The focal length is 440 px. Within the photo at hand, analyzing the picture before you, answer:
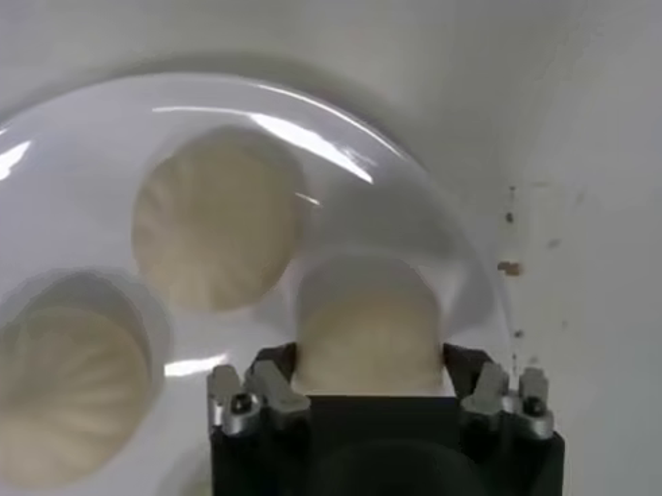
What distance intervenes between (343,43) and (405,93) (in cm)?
4.4

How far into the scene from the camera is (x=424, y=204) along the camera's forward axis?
23.3 centimetres

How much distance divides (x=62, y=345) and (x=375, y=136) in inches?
7.14

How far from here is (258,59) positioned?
0.799 ft

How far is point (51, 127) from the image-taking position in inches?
8.26

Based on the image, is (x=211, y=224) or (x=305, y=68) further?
(x=305, y=68)

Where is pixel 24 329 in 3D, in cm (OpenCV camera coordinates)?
(-14.3, 3.8, 21.2)

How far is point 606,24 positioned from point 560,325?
185 millimetres

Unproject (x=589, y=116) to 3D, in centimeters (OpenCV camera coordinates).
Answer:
(15.6, -7.9, 25.8)

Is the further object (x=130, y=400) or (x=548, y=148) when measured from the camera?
(x=548, y=148)

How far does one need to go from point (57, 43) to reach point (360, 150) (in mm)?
168

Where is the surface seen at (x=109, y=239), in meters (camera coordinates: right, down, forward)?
(-0.112, -0.004, 0.229)

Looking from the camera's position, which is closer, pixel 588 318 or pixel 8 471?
pixel 8 471

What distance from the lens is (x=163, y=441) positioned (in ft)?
0.760

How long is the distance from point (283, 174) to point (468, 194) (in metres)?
0.106

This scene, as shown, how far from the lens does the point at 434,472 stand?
4.74 inches

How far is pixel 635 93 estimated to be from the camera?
26.1cm

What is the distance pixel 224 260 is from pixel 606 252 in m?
0.221

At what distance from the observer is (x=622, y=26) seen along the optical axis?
261 millimetres

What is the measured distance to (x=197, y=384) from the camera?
233 mm

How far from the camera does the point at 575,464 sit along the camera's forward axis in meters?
0.252
